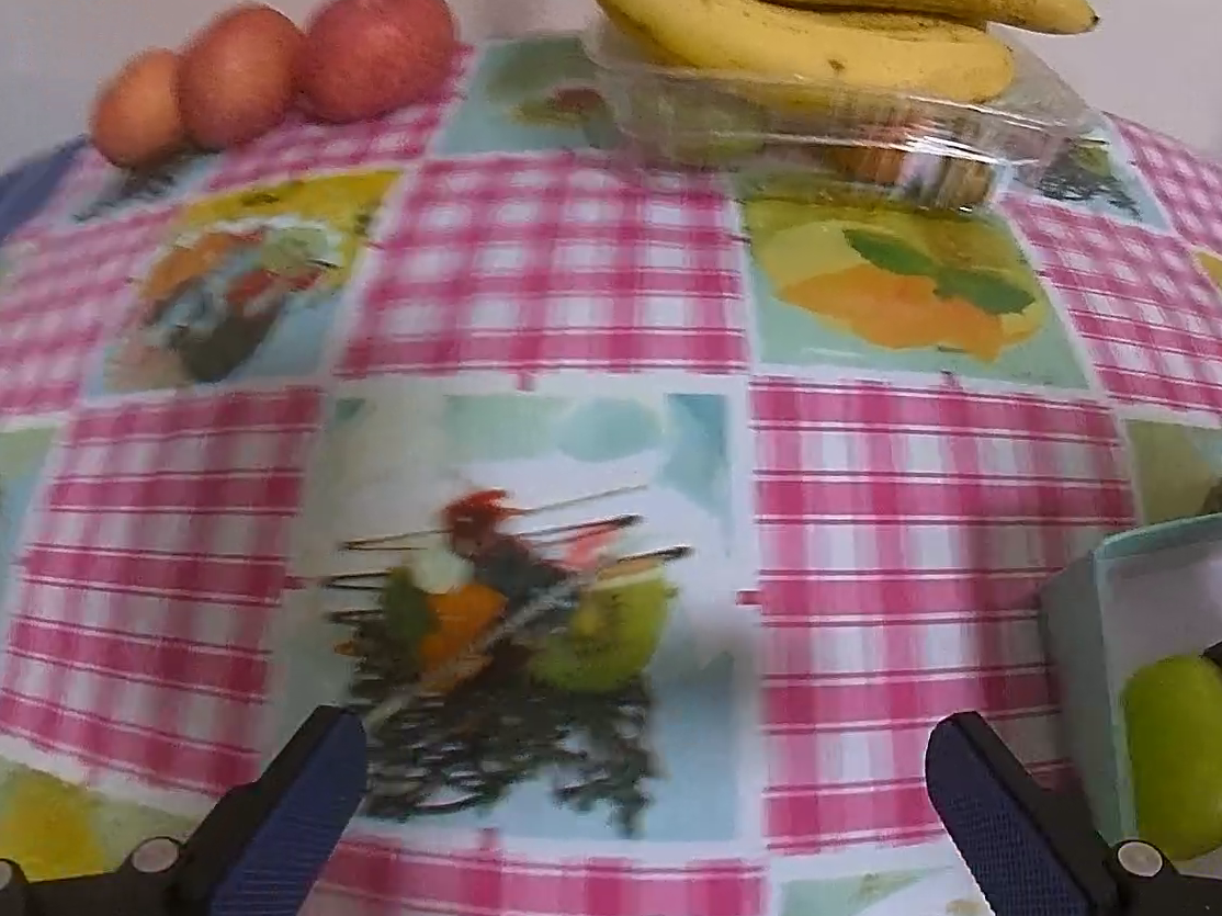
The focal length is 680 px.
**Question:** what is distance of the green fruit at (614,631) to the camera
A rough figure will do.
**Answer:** 16 centimetres

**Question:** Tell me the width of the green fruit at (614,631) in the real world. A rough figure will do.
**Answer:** 2 centimetres

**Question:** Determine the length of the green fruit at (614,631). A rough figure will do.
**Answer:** 3 centimetres

